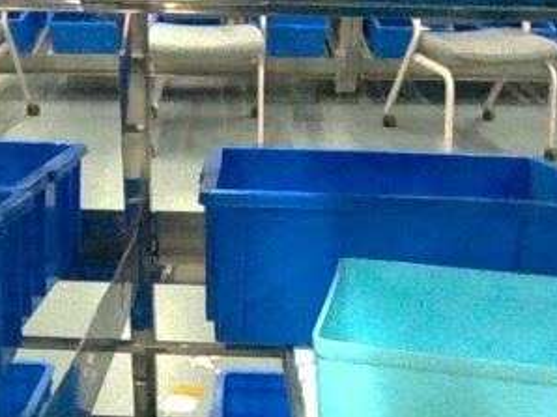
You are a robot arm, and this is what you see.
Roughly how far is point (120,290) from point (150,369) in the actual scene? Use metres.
0.310m
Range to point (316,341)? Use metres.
0.580m
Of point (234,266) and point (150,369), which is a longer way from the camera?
Point (150,369)
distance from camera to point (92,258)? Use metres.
1.113m
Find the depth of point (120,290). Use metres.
0.919m
